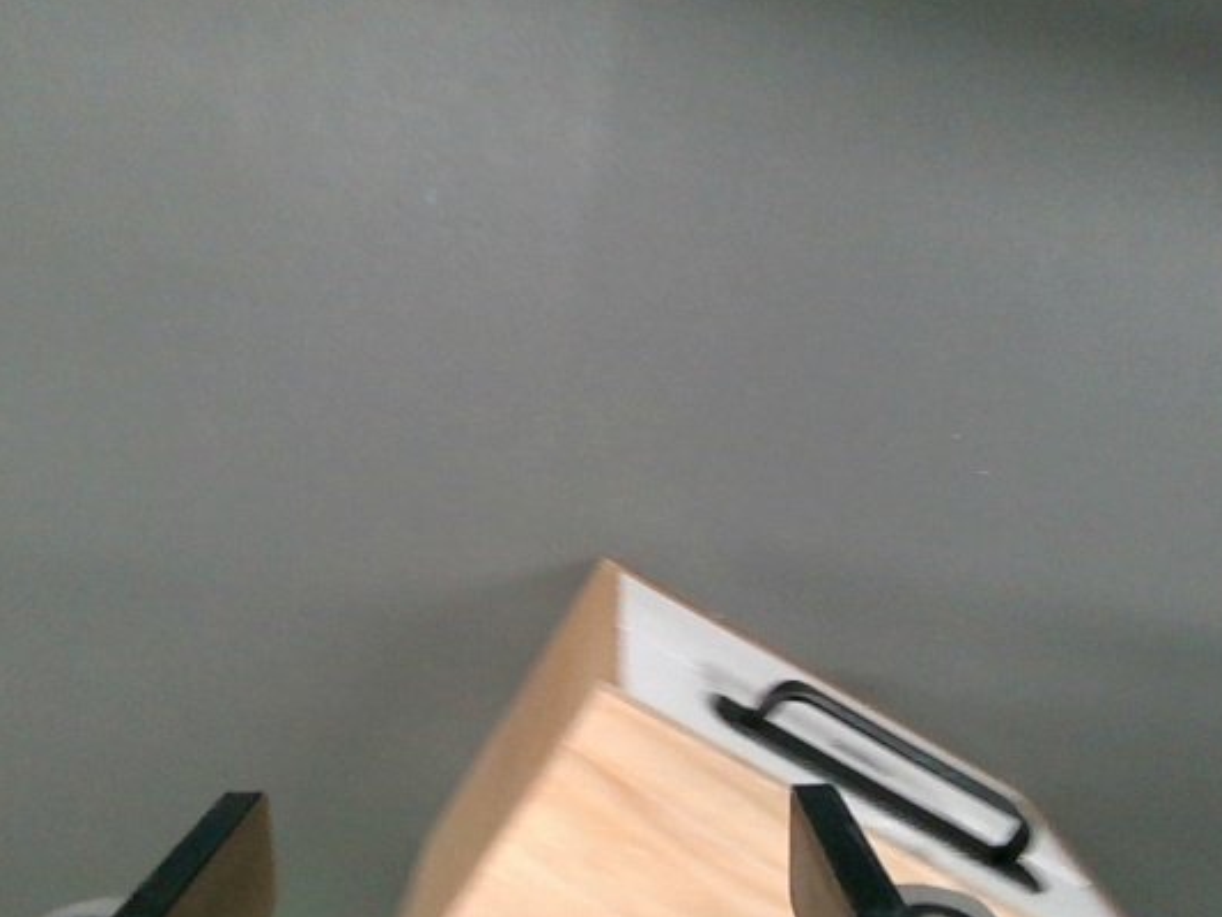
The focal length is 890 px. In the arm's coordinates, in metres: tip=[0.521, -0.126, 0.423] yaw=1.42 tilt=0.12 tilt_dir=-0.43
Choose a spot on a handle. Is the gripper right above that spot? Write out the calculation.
Handle: at (903, 748)
Where the gripper would land: (596, 470)
Gap right in the image ≈ 0.159 m
Gap up in the image ≈ -0.119 m
Image right, in the arm's axes = (cos(yaw), sin(yaw)) = (cos(1.42), sin(1.42)) = (0.150, 0.989)
Image up, in the arm's axes = (-sin(yaw), cos(yaw)) = (-0.989, 0.150)
Move = gap right × image right + gap up × image up = 0.159 × (0.150, 0.989) + (-0.119) × (-0.989, 0.150) = (0.142, 0.139) m
New position = tip + move = (0.521, -0.126) + (0.142, 0.139) = (0.663, 0.013) m
Length of the move = √(0.142² + 0.139²) = 0.199 m
Lined up (within 0.02 m)? 0.199 ≥ 0.02, so no
